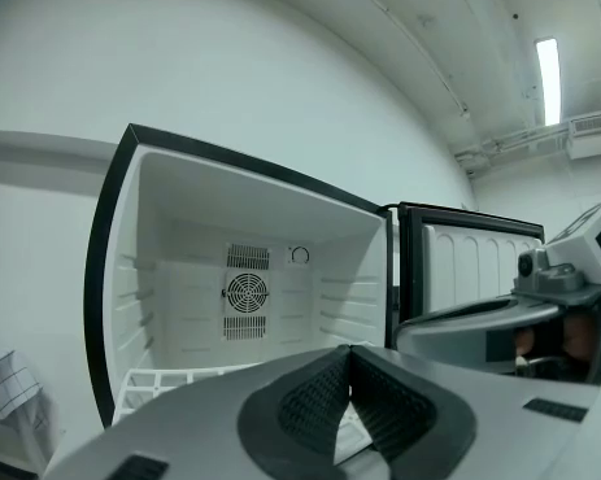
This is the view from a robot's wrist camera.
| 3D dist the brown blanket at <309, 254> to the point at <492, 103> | Brown blanket not found. |
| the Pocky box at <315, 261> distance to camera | Pocky box not found. |
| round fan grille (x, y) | <247, 293> |
